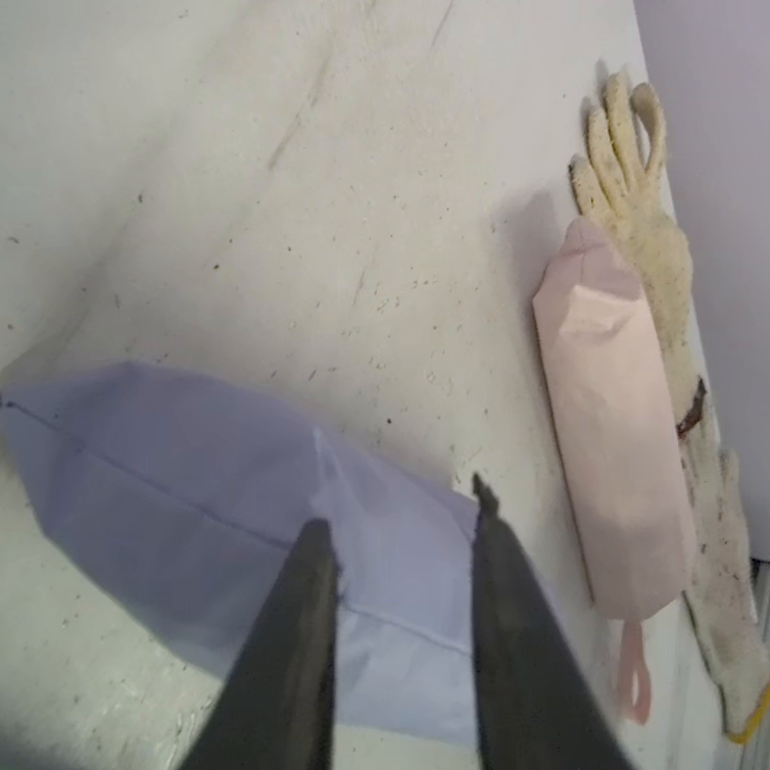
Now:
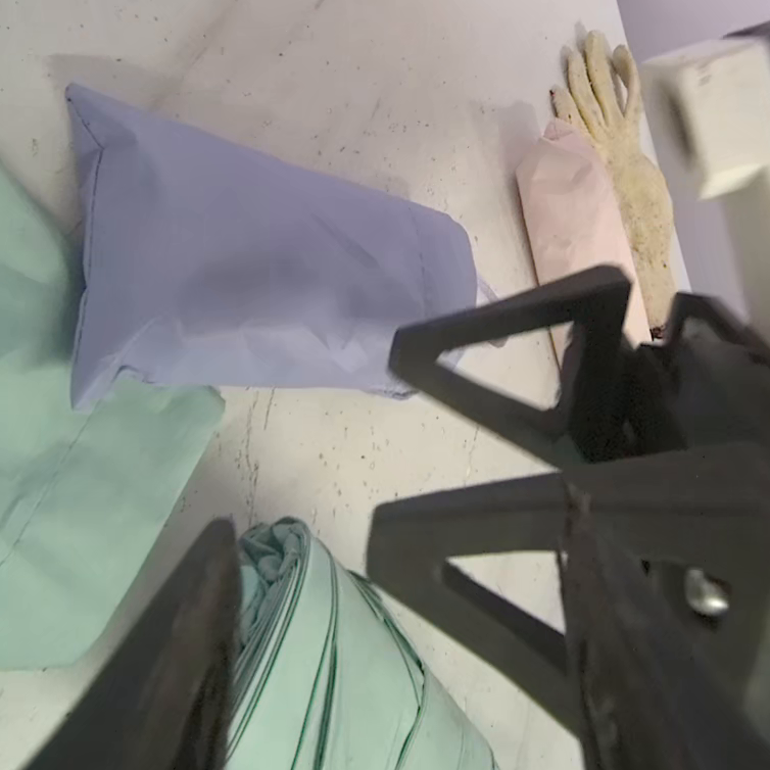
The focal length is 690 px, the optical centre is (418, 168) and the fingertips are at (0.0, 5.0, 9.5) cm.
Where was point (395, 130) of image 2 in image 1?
[385, 309]
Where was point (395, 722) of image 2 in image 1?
out of view
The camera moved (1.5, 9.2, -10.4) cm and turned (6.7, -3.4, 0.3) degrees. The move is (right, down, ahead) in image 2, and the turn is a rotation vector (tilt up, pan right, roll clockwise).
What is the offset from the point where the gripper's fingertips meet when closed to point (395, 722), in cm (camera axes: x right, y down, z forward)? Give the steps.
Same point in image 1: out of view, so can't triangulate
Depth: about 21.7 cm
Right of the camera: about -0.7 cm
Down from the camera: about 16.4 cm
Offset = (right, down, depth) - fingertips = (-0.7, 16.4, 21.7) - (0.0, 5.0, 9.5) = (-0.7, 11.4, 12.2) cm
Between the fingers? no
